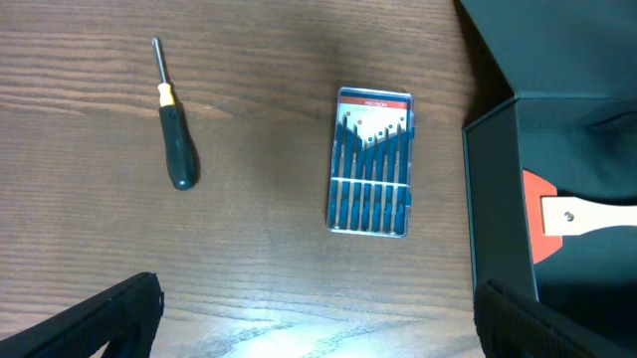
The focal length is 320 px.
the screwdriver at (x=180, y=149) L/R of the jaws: left
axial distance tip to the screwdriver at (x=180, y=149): 19 cm
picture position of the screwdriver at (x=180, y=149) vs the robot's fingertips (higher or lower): higher
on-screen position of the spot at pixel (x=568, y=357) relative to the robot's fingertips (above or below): below
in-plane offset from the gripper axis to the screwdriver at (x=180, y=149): left 12 cm, down 3 cm
